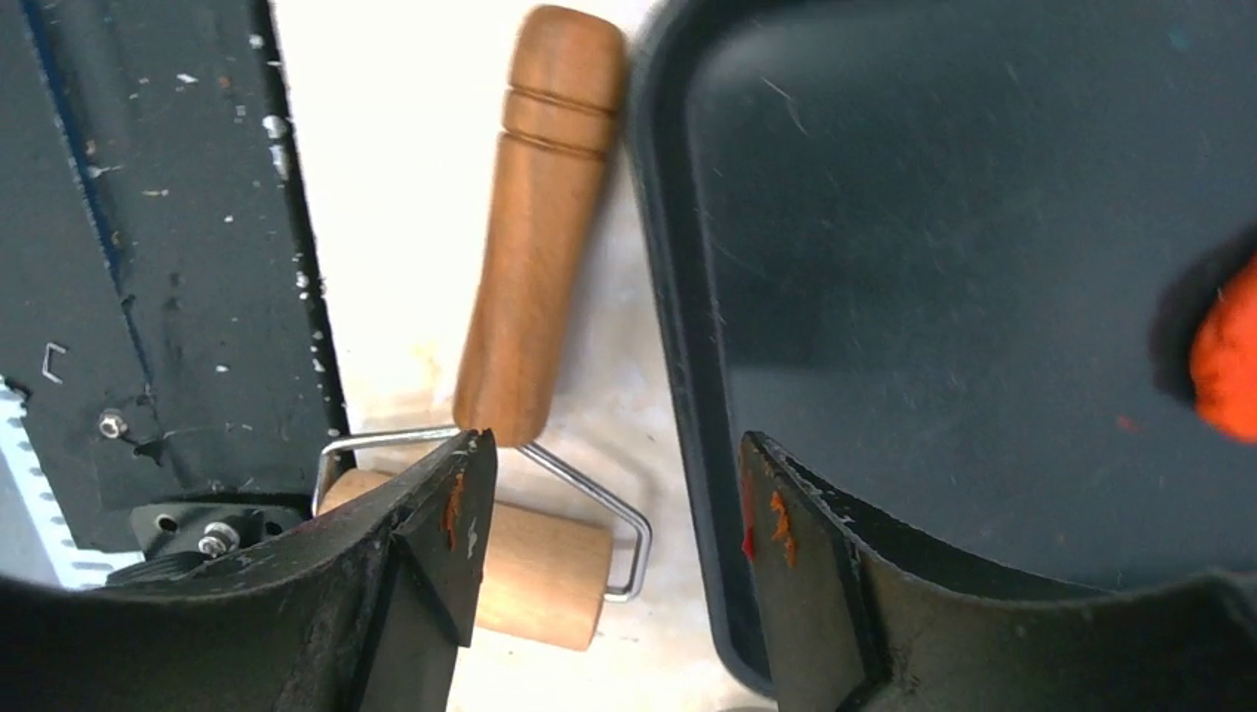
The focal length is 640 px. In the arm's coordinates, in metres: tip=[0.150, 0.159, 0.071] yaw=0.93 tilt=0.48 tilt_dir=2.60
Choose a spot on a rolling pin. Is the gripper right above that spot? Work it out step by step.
Rolling pin: pixel (547, 555)
Spot straight below the gripper: (624, 352)
Error right in the picture ≈ -0.022 m
Error up in the picture ≈ -0.060 m
Picture right, in the arm's axes = (cos(yaw), sin(yaw)) = (cos(0.93), sin(0.93)) = (0.598, 0.802)
Picture up, in the arm's axes = (-sin(yaw), cos(yaw)) = (-0.802, 0.598)
Move = error right * picture right + error up * picture up = -0.022 * (0.598, 0.802) + (-0.060) * (-0.802, 0.598) = (0.035, -0.054) m
Goal = tip + move = (0.150, 0.159) + (0.035, -0.054) = (0.185, 0.105) m
Length of the move = sqrt(0.035^2 + (-0.054)^2) = 0.064 m
Lined up (within 0.02 m)? 0.064 >= 0.02, so no
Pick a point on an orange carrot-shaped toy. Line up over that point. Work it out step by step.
Orange carrot-shaped toy: pixel (1223, 349)
Spot straight below the gripper: (624, 352)
Error right in the picture ≈ 0.168 m
Error up in the picture ≈ 0.013 m
Picture right, in the arm's axes = (cos(yaw), sin(yaw)) = (cos(0.93), sin(0.93)) = (0.598, 0.802)
Picture up, in the arm's axes = (-sin(yaw), cos(yaw)) = (-0.802, 0.598)
Move = error right * picture right + error up * picture up = 0.168 * (0.598, 0.802) + 0.013 * (-0.802, 0.598) = (0.090, 0.143) m
Goal = tip + move = (0.150, 0.159) + (0.090, 0.143) = (0.240, 0.302) m
Length of the move = sqrt(0.090^2 + 0.143^2) = 0.169 m
Lined up to begin with (within 0.02 m)? 0.169 >= 0.02, so no
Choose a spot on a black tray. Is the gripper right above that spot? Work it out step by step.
Black tray: pixel (949, 177)
Spot straight below the gripper: (624, 352)
Error right in the picture ≈ 0.090 m
Error up in the picture ≈ 0.056 m
Picture right, in the arm's axes = (cos(yaw), sin(yaw)) = (cos(0.93), sin(0.93)) = (0.598, 0.802)
Picture up, in the arm's axes = (-sin(yaw), cos(yaw)) = (-0.802, 0.598)
Move = error right * picture right + error up * picture up = 0.090 * (0.598, 0.802) + 0.056 * (-0.802, 0.598) = (0.009, 0.106) m
Goal = tip + move = (0.150, 0.159) + (0.009, 0.106) = (0.159, 0.265) m
Length of the move = sqrt(0.009^2 + 0.106^2) = 0.106 m
Lined up (within 0.02 m)? 0.106 >= 0.02, so no
